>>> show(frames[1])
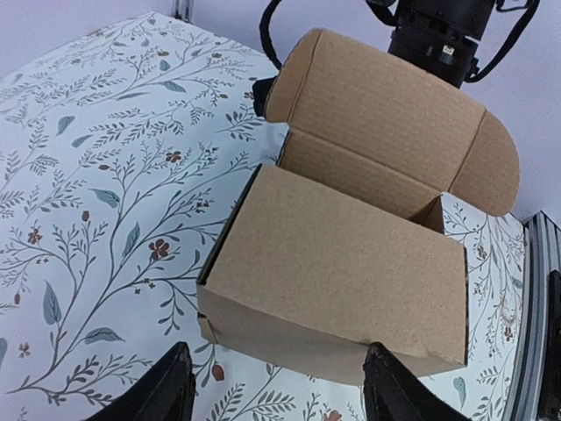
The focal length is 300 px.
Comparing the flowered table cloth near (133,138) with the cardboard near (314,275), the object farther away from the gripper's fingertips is the flowered table cloth.
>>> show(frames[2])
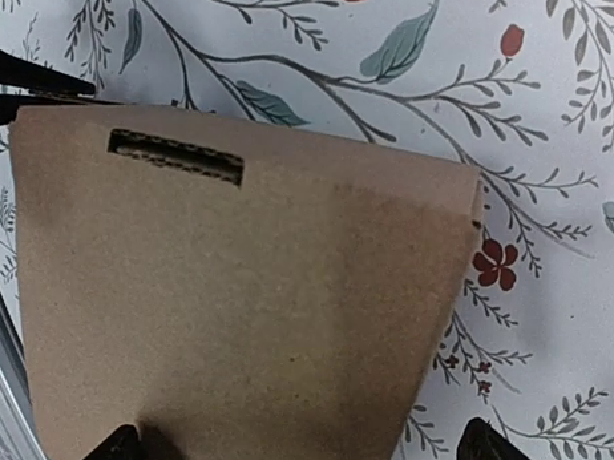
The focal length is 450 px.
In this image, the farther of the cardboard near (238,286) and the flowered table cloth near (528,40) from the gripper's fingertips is the flowered table cloth.
